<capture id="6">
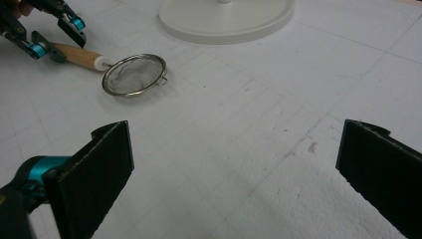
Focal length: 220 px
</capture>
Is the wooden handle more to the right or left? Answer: left
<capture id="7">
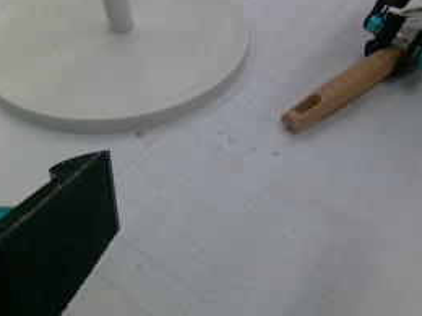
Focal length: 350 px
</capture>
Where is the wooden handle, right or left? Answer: right
